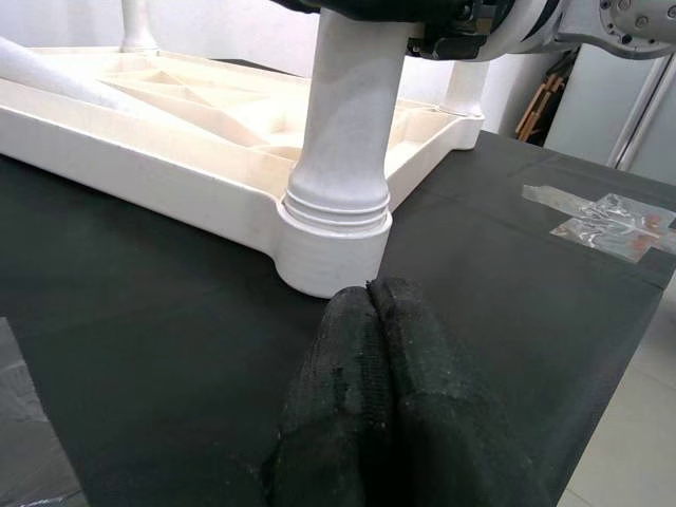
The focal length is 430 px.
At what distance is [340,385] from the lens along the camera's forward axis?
0.062 meters

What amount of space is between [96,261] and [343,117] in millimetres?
149

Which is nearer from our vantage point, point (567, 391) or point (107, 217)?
point (567, 391)

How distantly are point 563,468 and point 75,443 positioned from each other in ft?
0.551

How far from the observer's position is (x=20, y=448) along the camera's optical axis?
0.436 ft

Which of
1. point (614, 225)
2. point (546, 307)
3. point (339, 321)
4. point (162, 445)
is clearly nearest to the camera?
point (339, 321)

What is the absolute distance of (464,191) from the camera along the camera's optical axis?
0.393 metres

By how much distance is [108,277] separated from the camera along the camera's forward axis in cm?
21.5

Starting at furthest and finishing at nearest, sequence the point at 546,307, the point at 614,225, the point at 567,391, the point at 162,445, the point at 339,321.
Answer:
the point at 614,225
the point at 546,307
the point at 567,391
the point at 162,445
the point at 339,321

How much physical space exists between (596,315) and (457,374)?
0.224 meters

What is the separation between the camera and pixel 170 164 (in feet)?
0.741

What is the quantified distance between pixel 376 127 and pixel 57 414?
157 millimetres

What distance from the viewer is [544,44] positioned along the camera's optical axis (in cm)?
23.3

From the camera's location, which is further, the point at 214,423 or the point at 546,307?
the point at 546,307

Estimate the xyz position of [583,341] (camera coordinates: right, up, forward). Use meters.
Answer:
(0.126, -0.046, 0.221)

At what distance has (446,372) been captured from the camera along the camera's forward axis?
6.2 centimetres

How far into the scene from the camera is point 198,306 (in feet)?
0.649

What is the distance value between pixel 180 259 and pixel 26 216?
0.312 feet

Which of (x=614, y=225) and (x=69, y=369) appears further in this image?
(x=614, y=225)

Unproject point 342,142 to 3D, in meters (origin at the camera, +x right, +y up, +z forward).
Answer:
(0.001, 0.046, 0.179)

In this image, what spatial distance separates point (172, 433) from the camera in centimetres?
14.2

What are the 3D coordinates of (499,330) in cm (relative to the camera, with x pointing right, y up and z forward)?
(8.2, -4.0, 22.1)

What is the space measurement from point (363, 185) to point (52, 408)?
0.470ft
